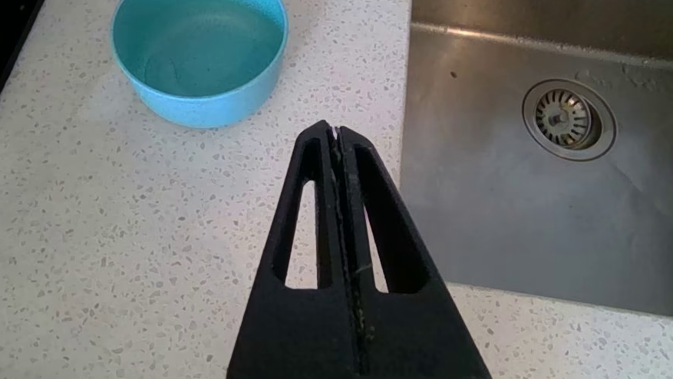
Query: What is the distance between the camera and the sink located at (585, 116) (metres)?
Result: ~0.504 metres
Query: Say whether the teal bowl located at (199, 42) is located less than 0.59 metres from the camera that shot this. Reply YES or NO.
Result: YES
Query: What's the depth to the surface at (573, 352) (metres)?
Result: ~0.299 metres
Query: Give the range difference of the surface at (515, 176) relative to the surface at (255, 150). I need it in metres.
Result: ~0.153 metres
